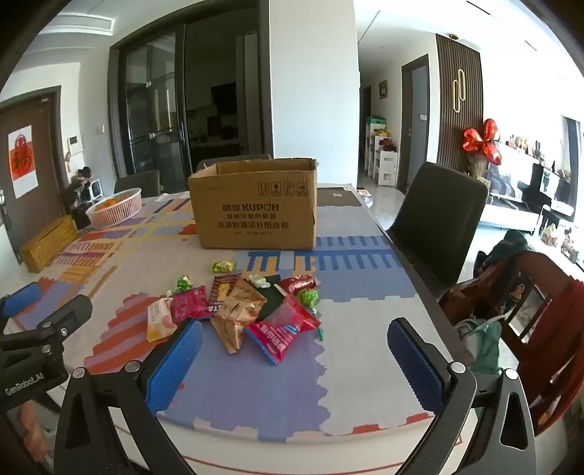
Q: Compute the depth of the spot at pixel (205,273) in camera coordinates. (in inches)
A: About 14.5 in from the camera.
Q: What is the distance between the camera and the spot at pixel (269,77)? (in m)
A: Estimated at 1.159 m.
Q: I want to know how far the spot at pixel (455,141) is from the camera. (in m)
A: 1.827 m or so.
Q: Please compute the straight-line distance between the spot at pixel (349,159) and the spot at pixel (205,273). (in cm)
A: Around 139.4 cm, point to point.
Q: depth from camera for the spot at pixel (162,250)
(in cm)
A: I'd say 44.0 cm.
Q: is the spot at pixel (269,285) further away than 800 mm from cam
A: no
